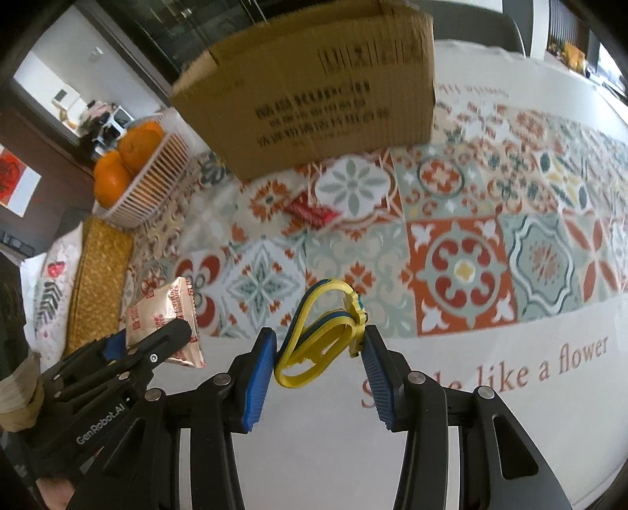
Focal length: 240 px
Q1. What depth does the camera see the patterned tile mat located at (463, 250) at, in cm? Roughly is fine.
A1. 18

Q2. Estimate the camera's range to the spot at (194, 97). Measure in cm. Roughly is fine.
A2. 15

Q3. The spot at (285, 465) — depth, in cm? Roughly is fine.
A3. 16

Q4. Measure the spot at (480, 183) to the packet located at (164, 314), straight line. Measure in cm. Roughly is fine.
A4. 30

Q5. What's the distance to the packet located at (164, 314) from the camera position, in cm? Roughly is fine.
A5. 14

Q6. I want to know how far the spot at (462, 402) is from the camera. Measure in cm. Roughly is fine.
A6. 6

